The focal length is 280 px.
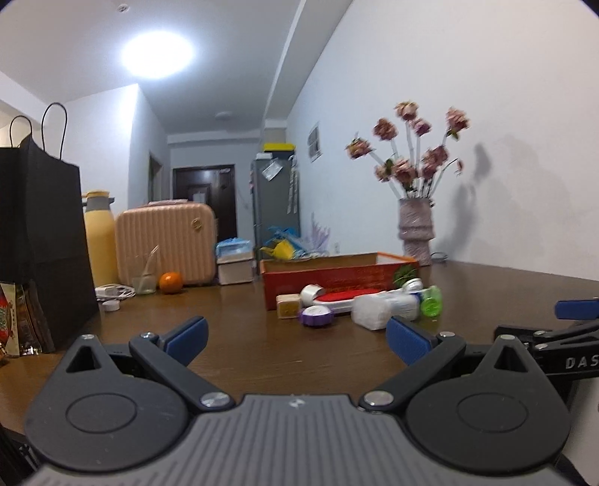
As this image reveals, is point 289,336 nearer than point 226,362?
No

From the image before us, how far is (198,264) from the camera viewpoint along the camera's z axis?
75.2 centimetres

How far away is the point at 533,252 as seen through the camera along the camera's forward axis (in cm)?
62.3

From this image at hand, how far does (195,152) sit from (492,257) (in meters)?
5.029

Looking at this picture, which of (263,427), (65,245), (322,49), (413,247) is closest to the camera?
(263,427)

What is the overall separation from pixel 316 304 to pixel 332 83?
2.199 m

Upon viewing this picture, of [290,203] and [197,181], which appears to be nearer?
[290,203]

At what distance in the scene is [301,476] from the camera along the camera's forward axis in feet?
0.121

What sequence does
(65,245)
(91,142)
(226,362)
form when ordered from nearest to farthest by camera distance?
(226,362) < (65,245) < (91,142)

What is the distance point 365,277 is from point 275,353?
10.79 inches

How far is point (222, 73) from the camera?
2.658 m

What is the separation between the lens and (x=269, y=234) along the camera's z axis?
3.341 m

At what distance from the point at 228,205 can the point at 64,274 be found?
4.753 metres

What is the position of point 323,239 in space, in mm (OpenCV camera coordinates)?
(237, -101, 2664)

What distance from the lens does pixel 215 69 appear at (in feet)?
8.393

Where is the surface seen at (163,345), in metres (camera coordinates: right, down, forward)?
(-0.054, 0.038, 0.097)

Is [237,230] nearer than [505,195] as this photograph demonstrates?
No

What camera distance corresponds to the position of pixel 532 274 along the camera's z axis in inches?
22.72

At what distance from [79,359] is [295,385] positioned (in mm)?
217

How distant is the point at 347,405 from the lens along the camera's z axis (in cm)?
5.7

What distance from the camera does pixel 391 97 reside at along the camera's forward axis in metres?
1.279

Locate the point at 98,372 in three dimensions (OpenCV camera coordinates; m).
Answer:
(-0.057, 0.035, 0.059)

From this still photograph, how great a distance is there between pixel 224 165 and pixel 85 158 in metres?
2.789
